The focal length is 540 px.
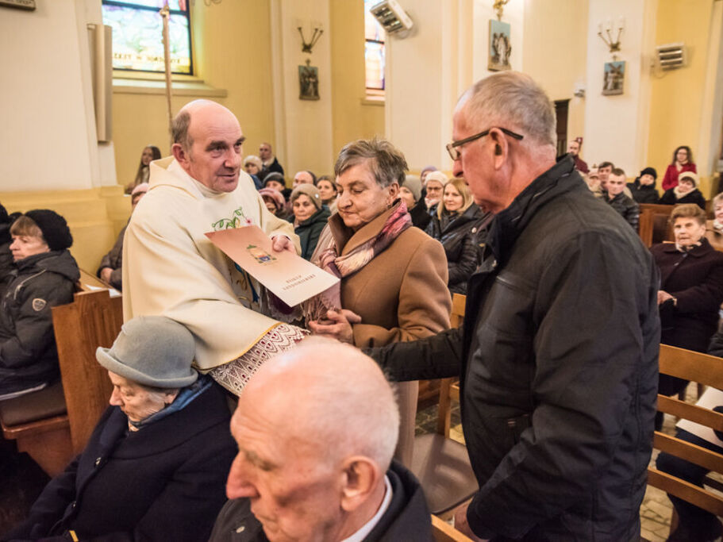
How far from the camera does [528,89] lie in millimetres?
1177

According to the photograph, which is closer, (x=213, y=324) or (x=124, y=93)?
(x=213, y=324)

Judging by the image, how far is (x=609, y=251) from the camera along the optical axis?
102 cm

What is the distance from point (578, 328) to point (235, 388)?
1.10m

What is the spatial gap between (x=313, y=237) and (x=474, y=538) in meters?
2.93

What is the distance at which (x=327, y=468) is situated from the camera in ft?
2.91

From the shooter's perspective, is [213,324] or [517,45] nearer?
[213,324]

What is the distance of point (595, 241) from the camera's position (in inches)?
40.5

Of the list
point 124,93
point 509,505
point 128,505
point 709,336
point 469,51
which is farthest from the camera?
point 124,93

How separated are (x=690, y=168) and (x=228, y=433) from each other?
30.9 feet

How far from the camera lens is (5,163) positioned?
4365 millimetres

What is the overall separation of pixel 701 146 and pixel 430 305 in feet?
35.0

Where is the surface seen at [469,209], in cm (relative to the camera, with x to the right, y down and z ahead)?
(75, -43, 373)

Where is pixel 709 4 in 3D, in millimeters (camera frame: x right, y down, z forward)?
(6351, -4860, 9701)

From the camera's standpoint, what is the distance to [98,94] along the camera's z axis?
4.88 metres

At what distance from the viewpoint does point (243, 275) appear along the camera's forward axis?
2.04m

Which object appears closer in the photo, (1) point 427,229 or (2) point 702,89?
(1) point 427,229

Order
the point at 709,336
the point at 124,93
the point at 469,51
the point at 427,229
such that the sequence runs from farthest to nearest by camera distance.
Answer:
the point at 124,93
the point at 469,51
the point at 427,229
the point at 709,336

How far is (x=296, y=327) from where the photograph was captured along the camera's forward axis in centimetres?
174

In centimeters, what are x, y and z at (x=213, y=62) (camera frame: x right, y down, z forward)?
(-270, -382, 985)

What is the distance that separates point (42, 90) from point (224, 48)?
597 centimetres

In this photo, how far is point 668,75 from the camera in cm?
1014

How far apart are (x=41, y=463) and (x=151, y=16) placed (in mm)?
8814
